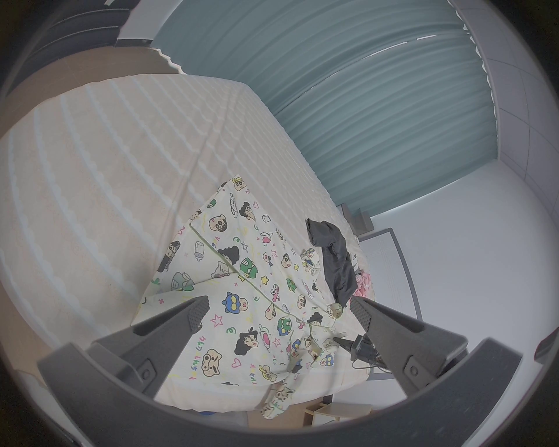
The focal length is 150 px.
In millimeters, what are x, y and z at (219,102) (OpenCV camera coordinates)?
(-253, -510, 504)

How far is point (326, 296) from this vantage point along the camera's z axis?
607 mm

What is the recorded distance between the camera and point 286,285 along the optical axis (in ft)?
1.39

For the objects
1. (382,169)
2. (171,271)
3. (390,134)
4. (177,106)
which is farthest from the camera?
(382,169)

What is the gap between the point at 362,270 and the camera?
3.110ft

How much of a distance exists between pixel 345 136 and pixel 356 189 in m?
0.65

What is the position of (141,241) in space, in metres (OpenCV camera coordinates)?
(-0.219, 0.029, 0.188)

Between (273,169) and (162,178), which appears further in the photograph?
(273,169)

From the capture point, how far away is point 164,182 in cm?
25.1

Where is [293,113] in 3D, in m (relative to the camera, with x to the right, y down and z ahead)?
(0.133, -0.989, 1.173)

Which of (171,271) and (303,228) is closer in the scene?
(171,271)

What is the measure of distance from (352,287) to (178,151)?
82.8 cm

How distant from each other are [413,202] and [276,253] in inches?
80.90

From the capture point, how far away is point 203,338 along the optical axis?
0.20 meters

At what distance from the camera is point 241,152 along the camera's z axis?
1.660 feet

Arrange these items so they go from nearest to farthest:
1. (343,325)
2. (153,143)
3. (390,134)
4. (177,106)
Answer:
(153,143) → (177,106) → (343,325) → (390,134)

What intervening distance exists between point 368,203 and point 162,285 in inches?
81.04

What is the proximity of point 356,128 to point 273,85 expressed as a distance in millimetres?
839

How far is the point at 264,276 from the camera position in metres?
0.37

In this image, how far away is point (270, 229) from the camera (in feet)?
1.51

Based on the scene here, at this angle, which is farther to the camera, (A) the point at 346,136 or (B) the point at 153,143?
(A) the point at 346,136

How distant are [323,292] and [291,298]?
26.1 centimetres

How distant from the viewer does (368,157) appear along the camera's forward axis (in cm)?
132.6
